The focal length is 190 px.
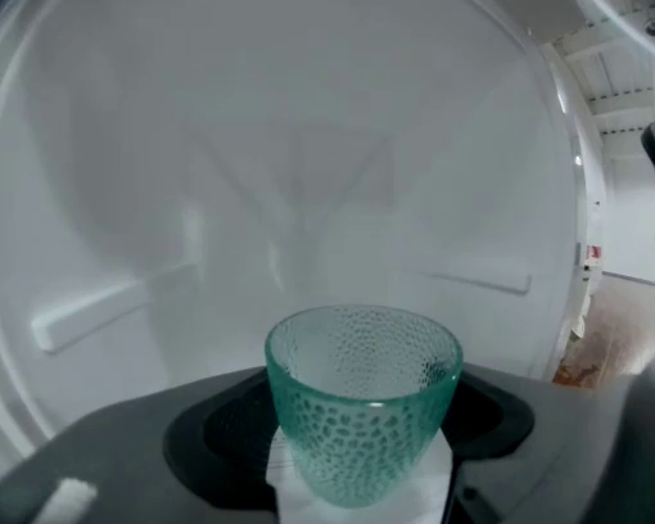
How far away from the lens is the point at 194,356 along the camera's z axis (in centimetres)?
18.4

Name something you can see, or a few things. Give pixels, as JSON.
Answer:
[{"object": "green dimpled glass cup", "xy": [361, 376]}]

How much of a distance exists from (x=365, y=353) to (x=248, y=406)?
0.213 feet

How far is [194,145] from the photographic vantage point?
0.151 meters

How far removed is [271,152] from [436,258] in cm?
19.6

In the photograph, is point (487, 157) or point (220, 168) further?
point (220, 168)

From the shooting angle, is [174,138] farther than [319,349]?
Yes

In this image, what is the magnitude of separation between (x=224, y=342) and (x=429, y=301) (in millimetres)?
230

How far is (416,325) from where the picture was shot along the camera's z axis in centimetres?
8.8

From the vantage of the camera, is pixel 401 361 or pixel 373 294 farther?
pixel 373 294

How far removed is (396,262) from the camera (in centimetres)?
20.8

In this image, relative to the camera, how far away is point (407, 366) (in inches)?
3.54

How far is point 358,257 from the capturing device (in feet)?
0.673

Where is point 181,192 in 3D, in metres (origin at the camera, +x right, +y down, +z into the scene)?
(-0.140, -0.069, 0.157)

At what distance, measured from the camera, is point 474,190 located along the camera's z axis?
0.146m

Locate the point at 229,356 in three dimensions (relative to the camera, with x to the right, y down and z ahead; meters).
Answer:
(-0.113, 0.107, 0.194)

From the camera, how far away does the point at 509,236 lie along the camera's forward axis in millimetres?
121

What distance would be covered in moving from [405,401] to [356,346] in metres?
0.058
